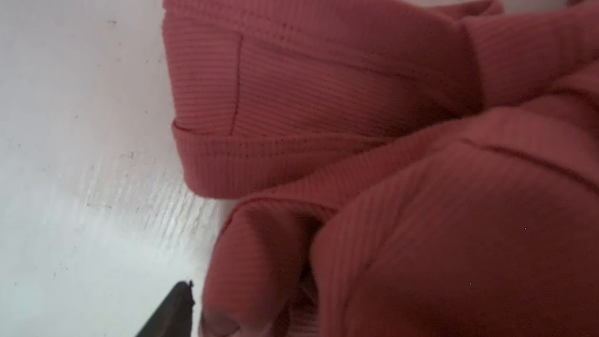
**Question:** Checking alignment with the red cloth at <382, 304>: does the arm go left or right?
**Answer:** right

